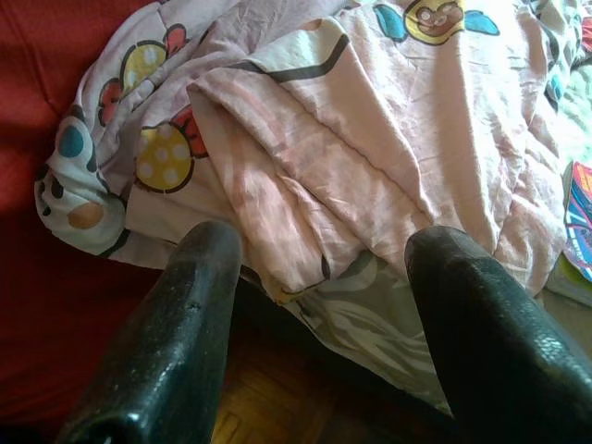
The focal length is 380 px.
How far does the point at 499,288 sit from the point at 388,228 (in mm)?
254

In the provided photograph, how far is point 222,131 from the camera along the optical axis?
0.331 meters

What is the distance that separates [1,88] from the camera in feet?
0.964

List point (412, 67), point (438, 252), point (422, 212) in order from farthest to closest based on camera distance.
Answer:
point (412, 67)
point (422, 212)
point (438, 252)

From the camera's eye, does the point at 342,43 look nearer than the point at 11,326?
Yes

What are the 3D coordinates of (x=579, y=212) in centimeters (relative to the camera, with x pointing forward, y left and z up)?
(33.6, -26.2, 0.8)

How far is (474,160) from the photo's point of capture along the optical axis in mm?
318

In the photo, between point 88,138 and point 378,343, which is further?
point 378,343

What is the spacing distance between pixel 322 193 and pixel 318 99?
3.39 inches

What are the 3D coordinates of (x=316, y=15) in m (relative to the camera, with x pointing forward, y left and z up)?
(0.408, -0.024, 0.228)

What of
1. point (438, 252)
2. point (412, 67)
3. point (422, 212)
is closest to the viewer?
point (438, 252)

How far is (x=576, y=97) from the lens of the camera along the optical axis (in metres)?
0.440

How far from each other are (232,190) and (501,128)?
25.9 centimetres

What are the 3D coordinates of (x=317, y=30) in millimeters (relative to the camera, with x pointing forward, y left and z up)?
(349, -21, 181)

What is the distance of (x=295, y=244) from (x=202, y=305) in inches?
9.90

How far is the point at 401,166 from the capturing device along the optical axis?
317mm

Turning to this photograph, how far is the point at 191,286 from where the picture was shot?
0.067m

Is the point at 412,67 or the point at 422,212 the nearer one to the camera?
the point at 422,212

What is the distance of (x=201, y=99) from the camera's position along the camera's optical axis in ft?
1.090

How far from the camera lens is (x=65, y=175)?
13.49 inches

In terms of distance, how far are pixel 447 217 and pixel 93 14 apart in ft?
1.212

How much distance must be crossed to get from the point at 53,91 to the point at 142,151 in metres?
0.097

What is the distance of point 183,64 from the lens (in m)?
0.383
